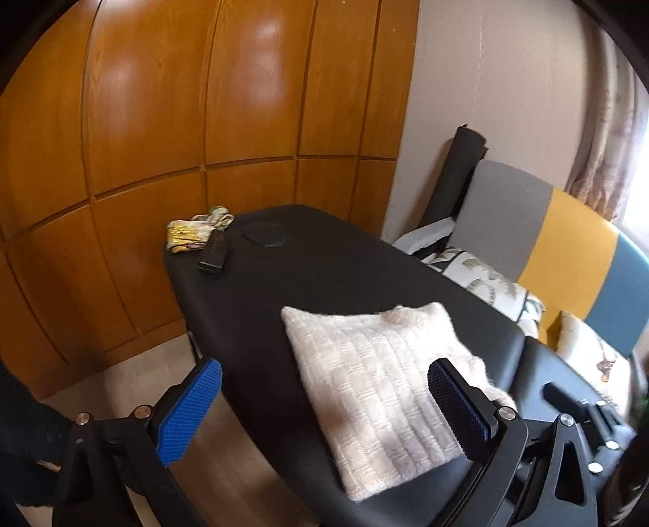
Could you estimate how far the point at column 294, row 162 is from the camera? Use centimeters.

89.0 centimeters

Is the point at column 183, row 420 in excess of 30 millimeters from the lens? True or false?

True

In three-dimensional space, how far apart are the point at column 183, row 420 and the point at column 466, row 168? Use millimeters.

1244 millimeters

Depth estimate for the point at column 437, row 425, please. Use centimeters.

21.9 centimeters

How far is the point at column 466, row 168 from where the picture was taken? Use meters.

0.914 meters

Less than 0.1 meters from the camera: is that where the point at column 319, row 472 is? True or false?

False

